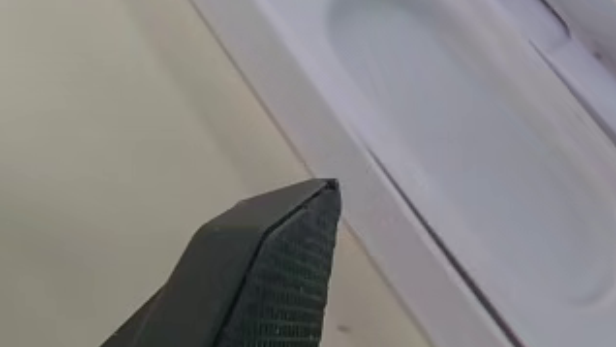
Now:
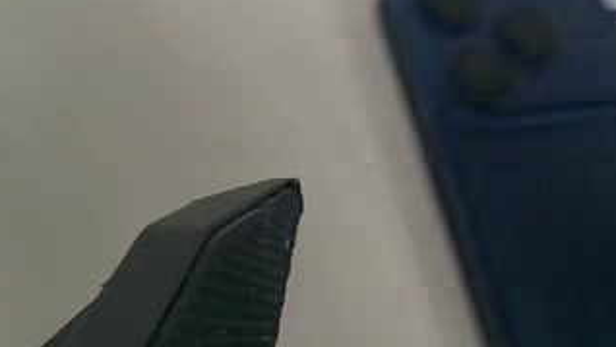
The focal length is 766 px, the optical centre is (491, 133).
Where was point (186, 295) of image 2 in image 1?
on the gripper
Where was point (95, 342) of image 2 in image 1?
on the gripper
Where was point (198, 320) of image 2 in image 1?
on the gripper
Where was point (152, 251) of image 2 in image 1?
on the gripper
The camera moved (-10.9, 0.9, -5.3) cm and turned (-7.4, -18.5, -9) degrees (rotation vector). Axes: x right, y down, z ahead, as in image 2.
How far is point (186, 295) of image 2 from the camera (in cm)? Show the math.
Same point in image 1: it moves with the camera, so can't triangulate
Estimated depth ≈ 6.7 cm
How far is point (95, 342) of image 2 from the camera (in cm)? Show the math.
Same point in image 1: it moves with the camera, so can't triangulate
Estimated depth ≈ 6.2 cm
